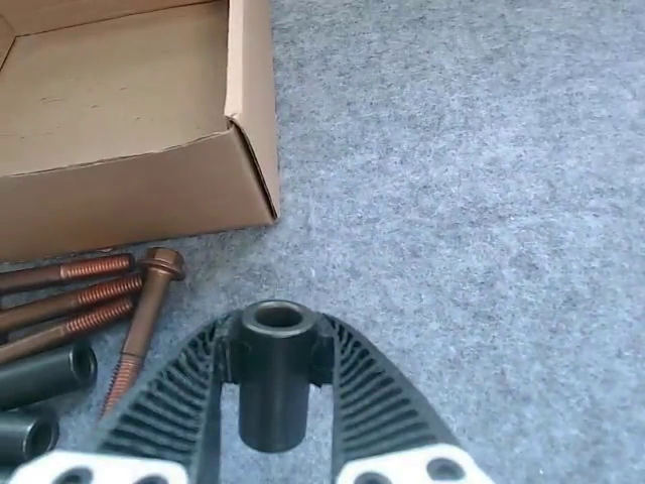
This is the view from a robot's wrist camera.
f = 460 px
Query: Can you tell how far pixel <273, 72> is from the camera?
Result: Roughly 25.6 centimetres
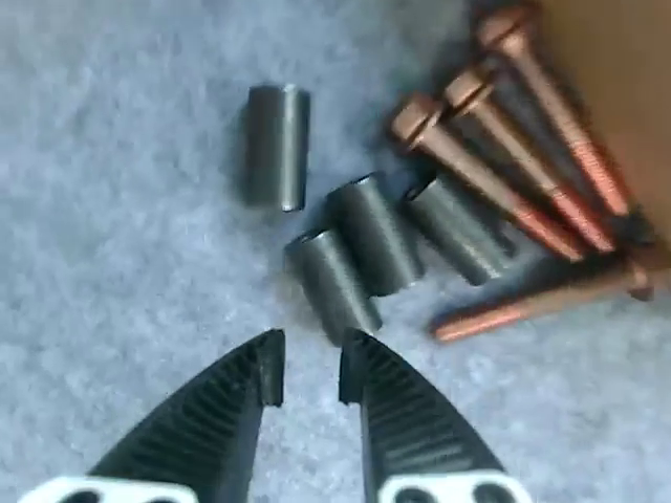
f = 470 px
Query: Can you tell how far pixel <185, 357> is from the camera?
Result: Roughly 14.3 centimetres
